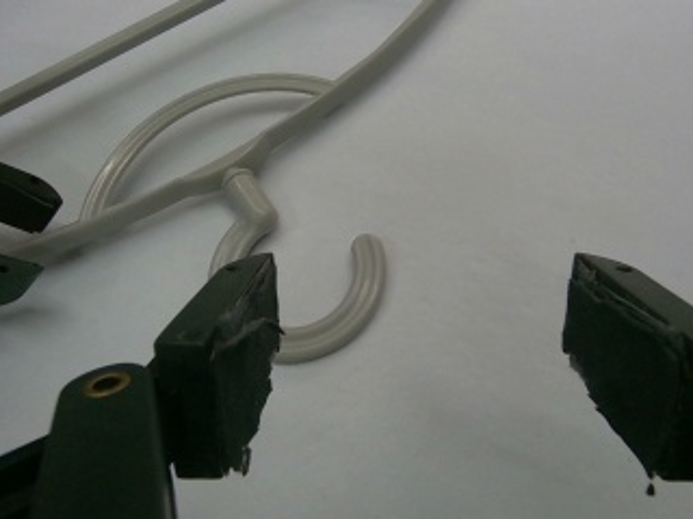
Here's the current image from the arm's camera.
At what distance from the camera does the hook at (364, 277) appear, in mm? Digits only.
171
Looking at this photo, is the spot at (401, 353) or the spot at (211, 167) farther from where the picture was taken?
spot at (211, 167)
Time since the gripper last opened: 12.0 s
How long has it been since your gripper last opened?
It has been 12.0 s since my gripper last opened.
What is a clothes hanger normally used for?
It is normally used for hanging up clothes, such as in a wardrobe.
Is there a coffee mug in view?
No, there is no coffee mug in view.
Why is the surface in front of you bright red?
The surface isn't bright red; it is a pale whitish grey.
